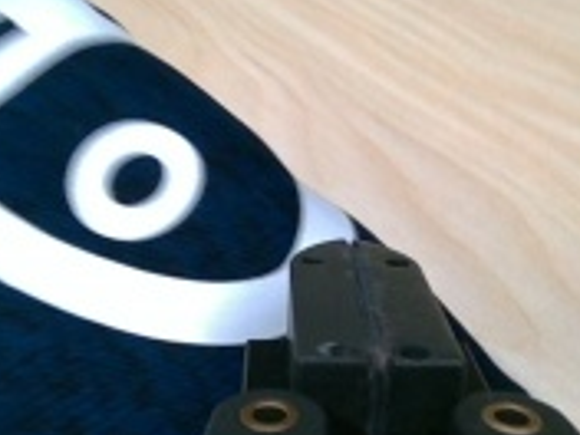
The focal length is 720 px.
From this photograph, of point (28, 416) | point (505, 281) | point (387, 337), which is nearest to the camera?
point (387, 337)

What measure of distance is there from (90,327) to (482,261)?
0.090 metres

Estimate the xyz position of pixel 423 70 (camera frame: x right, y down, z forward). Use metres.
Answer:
(0.037, -0.040, 0.200)

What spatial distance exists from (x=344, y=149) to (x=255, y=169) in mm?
24

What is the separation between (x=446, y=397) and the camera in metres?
0.077

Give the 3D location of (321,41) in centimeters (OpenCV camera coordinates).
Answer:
(0.9, -5.0, 20.8)

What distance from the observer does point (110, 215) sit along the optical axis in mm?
173

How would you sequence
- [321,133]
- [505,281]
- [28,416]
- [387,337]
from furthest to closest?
1. [321,133]
2. [505,281]
3. [28,416]
4. [387,337]

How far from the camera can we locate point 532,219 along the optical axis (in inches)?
6.71

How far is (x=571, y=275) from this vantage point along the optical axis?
0.531 ft

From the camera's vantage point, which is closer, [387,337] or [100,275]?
[387,337]

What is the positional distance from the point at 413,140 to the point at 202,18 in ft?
0.251

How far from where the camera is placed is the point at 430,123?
0.620 ft

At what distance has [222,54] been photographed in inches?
8.14

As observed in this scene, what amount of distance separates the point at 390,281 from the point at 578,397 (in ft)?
0.232

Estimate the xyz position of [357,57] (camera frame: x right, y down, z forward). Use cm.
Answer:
(1.9, -4.5, 20.4)

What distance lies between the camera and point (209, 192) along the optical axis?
0.575 feet

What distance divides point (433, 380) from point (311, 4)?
163mm

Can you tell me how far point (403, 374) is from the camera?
7.7 cm

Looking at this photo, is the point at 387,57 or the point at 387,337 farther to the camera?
the point at 387,57

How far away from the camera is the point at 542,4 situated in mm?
214

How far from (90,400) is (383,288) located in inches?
2.91

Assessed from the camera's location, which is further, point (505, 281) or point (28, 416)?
point (505, 281)
